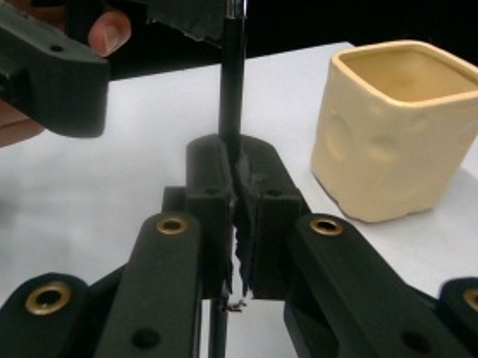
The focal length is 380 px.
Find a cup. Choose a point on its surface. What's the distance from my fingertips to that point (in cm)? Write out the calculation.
Where the fingertips would meet: pixel (219, 172), depth ≈ 11.2 cm
Cup: pixel (384, 98), depth ≈ 21.9 cm
Ahead = object depth − fingertip depth = 21.9 − 11.2 = 10.7 cm
Right of the fingertips ≈ 10.5 cm
Down from the fingertips ≈ -3.7 cm
Straight-line distance = √(ahead² + right² + down²) = √(10.7² + 10.5² + (-3.7)²) = 15.4 cm
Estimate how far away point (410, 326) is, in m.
0.05
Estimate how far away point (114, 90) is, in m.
0.47
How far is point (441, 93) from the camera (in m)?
0.27
